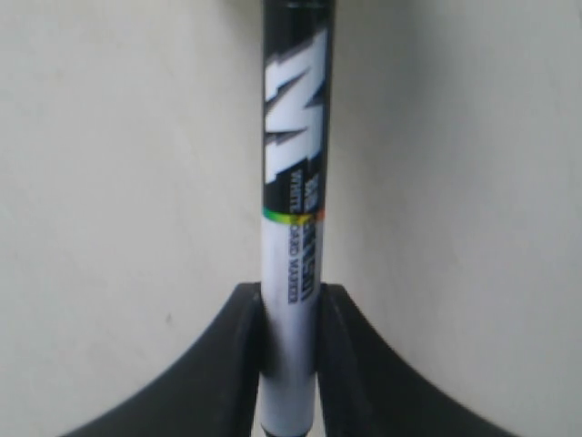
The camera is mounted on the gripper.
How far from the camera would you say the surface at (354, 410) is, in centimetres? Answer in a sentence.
The surface at (354, 410) sits 6.5cm from the camera.

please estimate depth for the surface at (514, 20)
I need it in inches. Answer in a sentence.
From where the picture was taken, the surface at (514, 20) is about 4.9in away.

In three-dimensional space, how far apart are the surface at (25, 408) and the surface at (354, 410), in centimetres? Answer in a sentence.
The estimated distance from the surface at (354, 410) to the surface at (25, 408) is 17.9cm.

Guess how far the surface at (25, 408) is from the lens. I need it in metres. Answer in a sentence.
The estimated depth of the surface at (25, 408) from the camera is 0.187m.

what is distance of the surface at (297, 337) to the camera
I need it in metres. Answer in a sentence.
From the viewpoint of this photo, the surface at (297, 337) is 0.103m away.

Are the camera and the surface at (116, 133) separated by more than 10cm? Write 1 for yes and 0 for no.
1

